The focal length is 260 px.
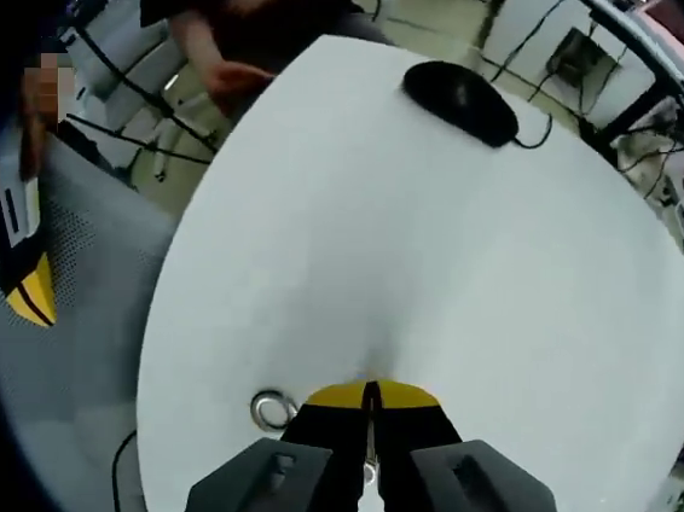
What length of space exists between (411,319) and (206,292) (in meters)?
0.151

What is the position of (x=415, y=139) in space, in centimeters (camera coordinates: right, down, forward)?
(5.8, -9.6, 18.8)

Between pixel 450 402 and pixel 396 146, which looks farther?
pixel 396 146

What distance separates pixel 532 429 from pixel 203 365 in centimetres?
27.0

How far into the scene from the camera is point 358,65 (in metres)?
0.214

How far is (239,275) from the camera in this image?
0.573ft

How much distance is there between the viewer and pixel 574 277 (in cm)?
15.3

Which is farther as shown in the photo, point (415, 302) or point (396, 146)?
point (396, 146)

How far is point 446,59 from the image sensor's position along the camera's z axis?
4.162 ft

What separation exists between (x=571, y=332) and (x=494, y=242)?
110 millimetres

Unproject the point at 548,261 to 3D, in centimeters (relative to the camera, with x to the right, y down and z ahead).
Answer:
(16.6, 0.2, 15.8)

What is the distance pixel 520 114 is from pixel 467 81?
3.17 inches

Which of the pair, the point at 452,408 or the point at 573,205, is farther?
the point at 573,205

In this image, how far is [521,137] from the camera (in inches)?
7.27

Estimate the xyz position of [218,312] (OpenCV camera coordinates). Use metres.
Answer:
(-0.092, 0.040, 0.170)

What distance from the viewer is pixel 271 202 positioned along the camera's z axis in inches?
7.27

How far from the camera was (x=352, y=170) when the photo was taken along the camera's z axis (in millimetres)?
185

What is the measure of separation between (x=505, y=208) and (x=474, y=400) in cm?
14.9

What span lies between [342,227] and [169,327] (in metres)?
0.163

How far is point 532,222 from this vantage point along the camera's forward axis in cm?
16.6

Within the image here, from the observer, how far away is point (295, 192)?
185mm
